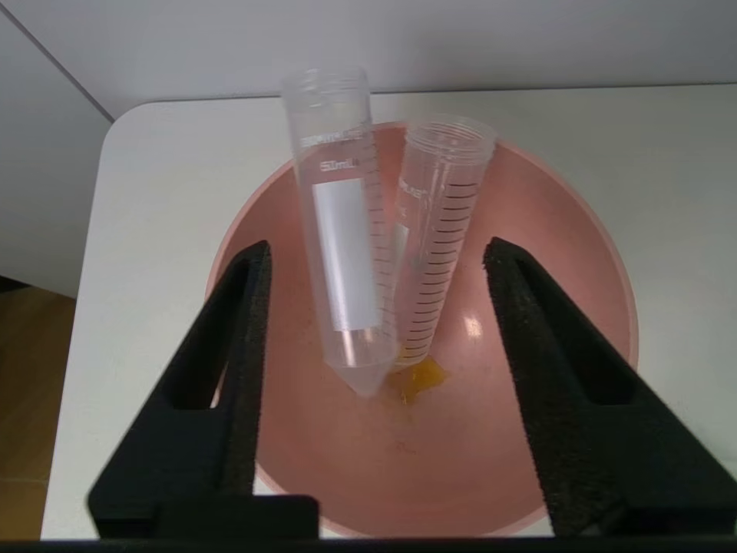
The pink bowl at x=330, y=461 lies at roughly 20 cm from the camera.
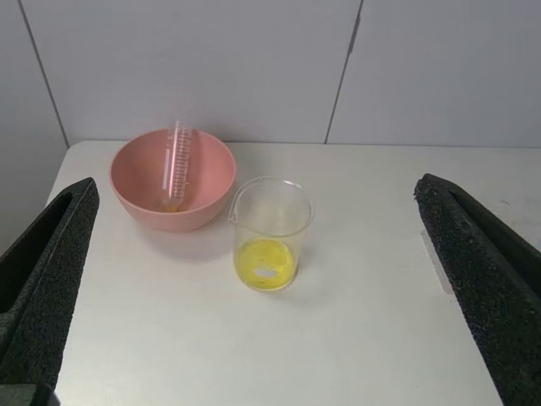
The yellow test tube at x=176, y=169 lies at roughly 49 cm from the camera.
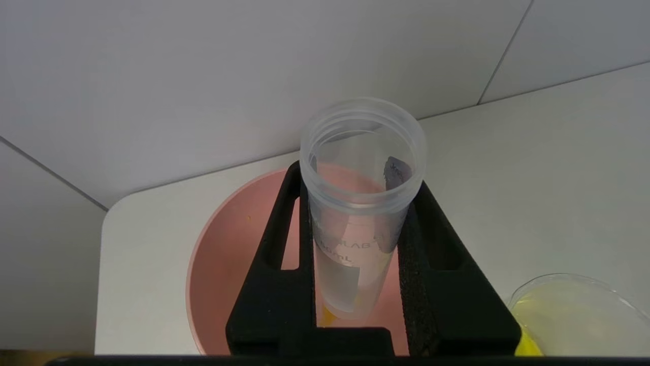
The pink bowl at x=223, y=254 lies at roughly 23 cm from the camera.
